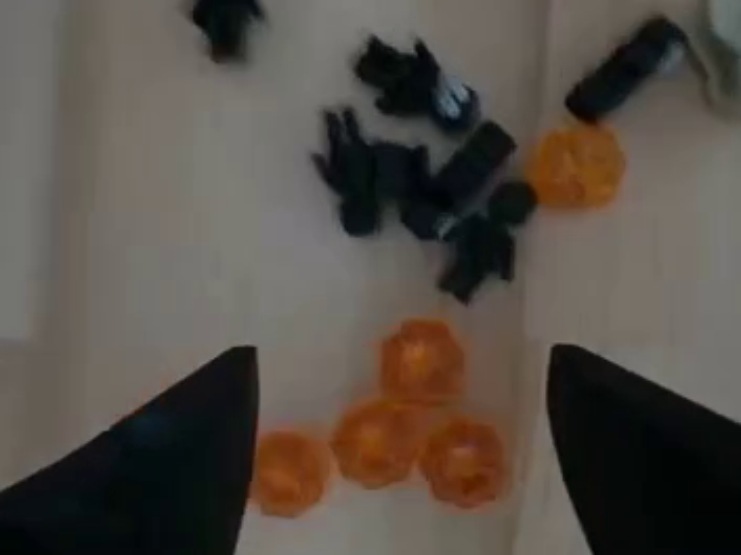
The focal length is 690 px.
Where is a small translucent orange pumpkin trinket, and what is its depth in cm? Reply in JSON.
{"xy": [422, 352], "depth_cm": 18.3}
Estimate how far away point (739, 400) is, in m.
0.180
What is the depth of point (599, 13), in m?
0.185
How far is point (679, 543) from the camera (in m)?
0.071
